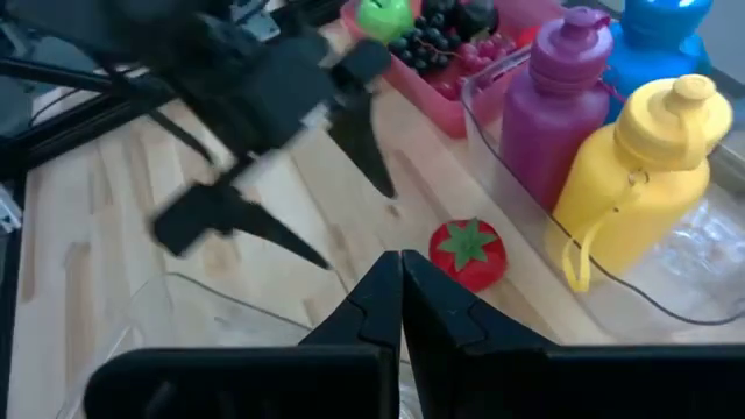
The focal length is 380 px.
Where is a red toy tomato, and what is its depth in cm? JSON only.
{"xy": [467, 248], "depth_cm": 31.3}
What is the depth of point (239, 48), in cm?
20.7
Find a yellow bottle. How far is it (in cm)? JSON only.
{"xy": [637, 182], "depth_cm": 21.8}
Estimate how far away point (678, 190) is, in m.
0.22
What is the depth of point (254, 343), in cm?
36.7
